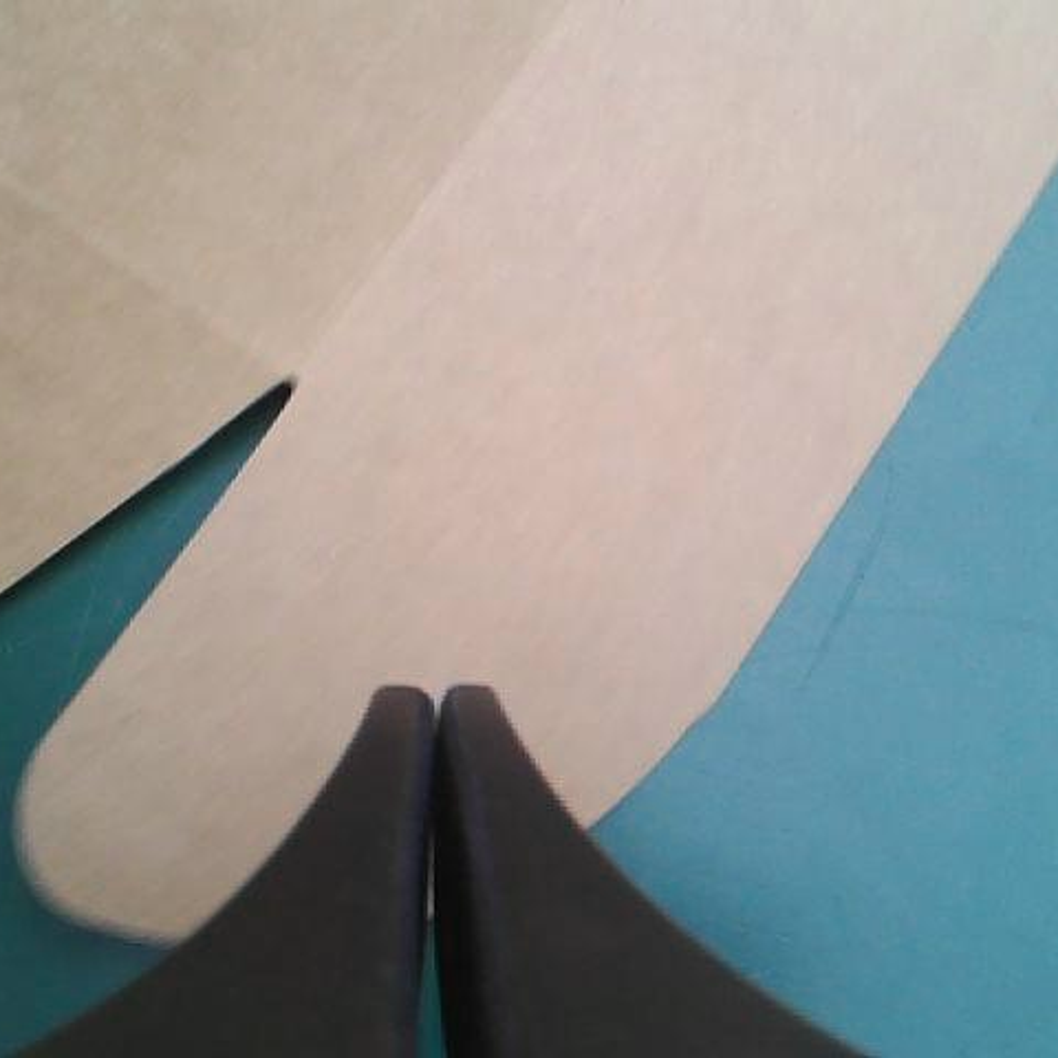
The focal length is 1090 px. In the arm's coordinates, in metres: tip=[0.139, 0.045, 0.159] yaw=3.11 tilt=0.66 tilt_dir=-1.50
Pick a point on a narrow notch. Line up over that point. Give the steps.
Narrow notch: pixel (281, 402)
Where the gripper would land: (457, 778)
Gap right in the picture ≈ -0.035 m
Gap up in the picture ≈ 0.071 m
Picture right, in the arm's axes = (cos(yaw), sin(yaw)) = (cos(3.11), sin(3.11)) = (-1.000, 0.032)
Picture up, in the arm's axes = (-sin(yaw), cos(yaw)) = (-0.032, -1.000)
Move = gap right × picture right + gap up × picture up = -0.035 × (-1.000, 0.032) + 0.071 × (-0.032, -1.000) = (0.033, -0.072) m
New position = tip + move = (0.139, 0.045) + (0.033, -0.072) = (0.172, -0.027) m
Length of the move = √(0.033² + (-0.072)²) = 0.079 m
Lined up before the move (within 0.02 m)? 0.079 ≥ 0.02, so no
